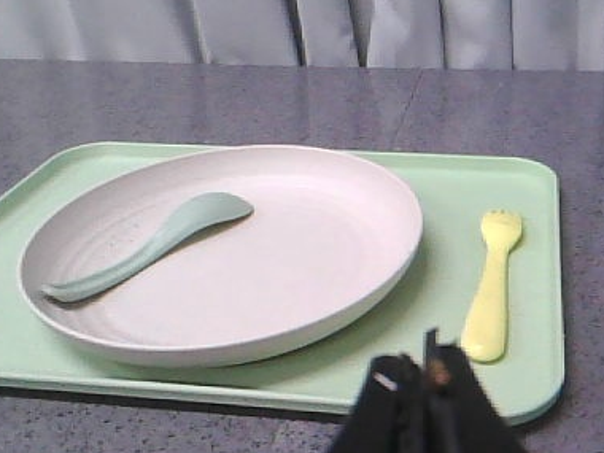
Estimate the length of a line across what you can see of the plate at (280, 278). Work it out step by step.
True size ≈ 21.4 cm
Edges: (25, 297), (422, 217)
Size in pixels = √((422 - 25)² + (297 - 217)²) = 405 px
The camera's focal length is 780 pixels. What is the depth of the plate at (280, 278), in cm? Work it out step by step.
Distance from the camera = focal length × true size / size in pixels = 780 × 21.4 / 405 = 41.2 cm
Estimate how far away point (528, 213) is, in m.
0.517
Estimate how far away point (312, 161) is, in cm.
54.1
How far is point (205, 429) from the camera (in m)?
0.355
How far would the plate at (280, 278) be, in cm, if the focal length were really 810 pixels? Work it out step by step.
Distance from the camera = focal length × true size / size in pixels = 810 × 21.4 / 405 = 42.8 cm
